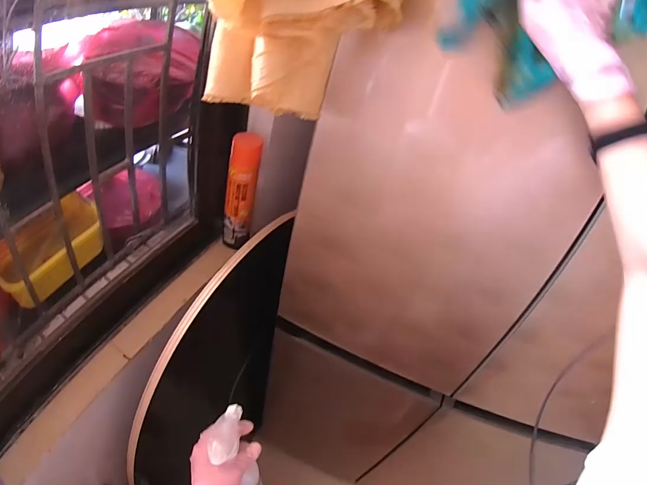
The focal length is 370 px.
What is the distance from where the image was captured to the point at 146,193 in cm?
87.3

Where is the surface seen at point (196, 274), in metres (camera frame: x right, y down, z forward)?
(-0.280, 0.072, 0.768)

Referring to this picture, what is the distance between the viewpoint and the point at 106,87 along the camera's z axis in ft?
1.99

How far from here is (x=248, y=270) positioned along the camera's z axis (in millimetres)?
799

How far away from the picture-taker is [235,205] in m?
0.77

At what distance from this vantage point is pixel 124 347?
0.59m

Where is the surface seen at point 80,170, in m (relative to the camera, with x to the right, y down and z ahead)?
(-0.595, -0.158, 0.730)

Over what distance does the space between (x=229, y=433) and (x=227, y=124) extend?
0.56 m

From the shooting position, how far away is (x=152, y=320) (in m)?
0.65

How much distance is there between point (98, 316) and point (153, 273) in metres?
0.16

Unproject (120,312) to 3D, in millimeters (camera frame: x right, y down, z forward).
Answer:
(-418, 148, 659)

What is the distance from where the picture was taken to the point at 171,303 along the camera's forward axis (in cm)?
70.0

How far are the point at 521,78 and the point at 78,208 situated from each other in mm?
886

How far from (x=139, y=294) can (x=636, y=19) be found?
90.7cm

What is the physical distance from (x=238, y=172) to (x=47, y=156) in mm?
384

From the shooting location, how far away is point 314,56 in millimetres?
354

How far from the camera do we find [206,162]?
705mm
